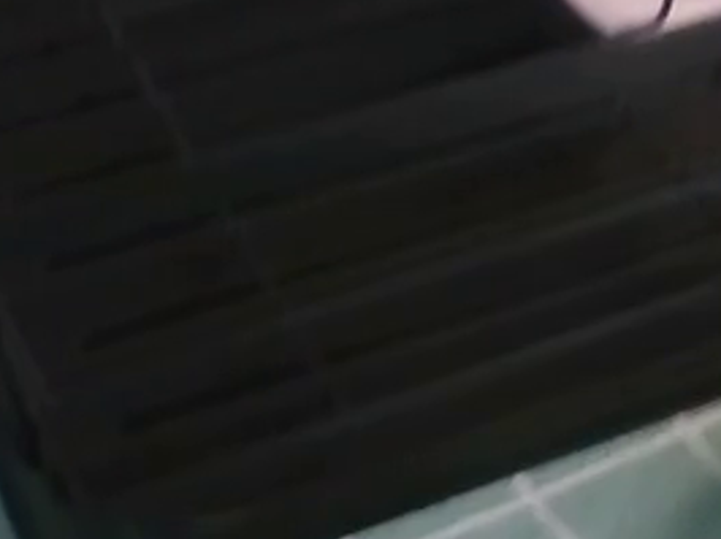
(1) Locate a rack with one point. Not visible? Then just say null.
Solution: x=391, y=239
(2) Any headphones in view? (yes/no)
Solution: No.
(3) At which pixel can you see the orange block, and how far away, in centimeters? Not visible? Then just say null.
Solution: null
